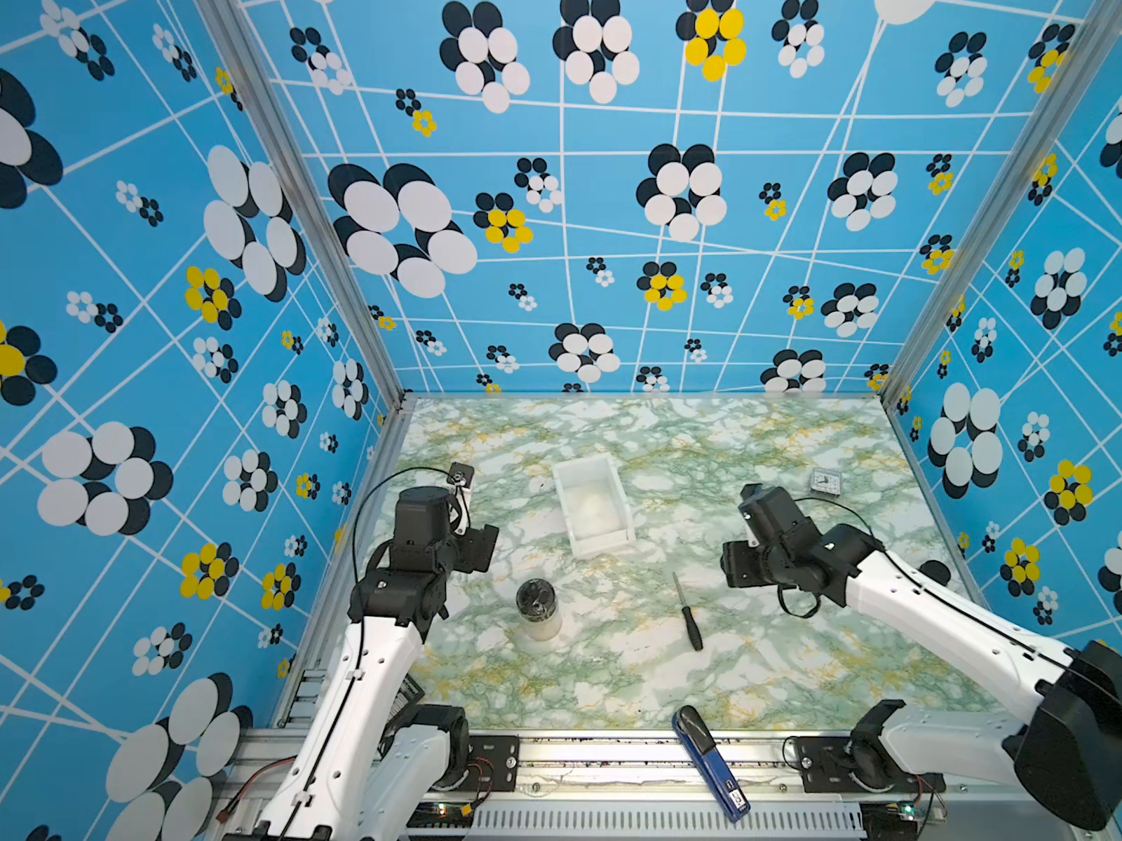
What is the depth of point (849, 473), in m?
1.083
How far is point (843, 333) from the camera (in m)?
1.127
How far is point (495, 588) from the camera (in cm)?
92.8
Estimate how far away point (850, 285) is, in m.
1.039
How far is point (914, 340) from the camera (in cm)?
111.1
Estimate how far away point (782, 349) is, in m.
1.176
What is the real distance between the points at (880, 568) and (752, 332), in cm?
70.0
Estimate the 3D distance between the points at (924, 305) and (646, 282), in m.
0.579
